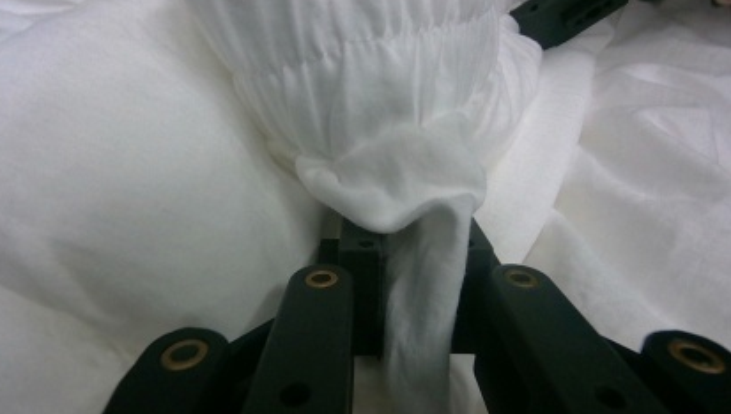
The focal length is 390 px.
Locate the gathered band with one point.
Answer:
(404, 184)

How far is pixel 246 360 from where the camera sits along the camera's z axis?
0.066 meters

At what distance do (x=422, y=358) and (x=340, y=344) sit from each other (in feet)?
0.078

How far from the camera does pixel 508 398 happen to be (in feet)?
0.202

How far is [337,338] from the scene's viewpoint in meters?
0.061

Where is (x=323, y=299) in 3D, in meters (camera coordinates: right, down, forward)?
(-0.008, 0.017, 0.070)

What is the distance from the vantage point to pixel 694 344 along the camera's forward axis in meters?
0.060

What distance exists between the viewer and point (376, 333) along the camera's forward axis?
81mm

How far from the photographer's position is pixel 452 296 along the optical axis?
7.6cm

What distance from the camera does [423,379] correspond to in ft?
0.248

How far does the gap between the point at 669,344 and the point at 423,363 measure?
40mm

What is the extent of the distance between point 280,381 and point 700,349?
0.063 meters

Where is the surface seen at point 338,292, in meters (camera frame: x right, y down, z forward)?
(-0.005, 0.016, 0.071)

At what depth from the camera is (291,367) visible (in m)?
0.055
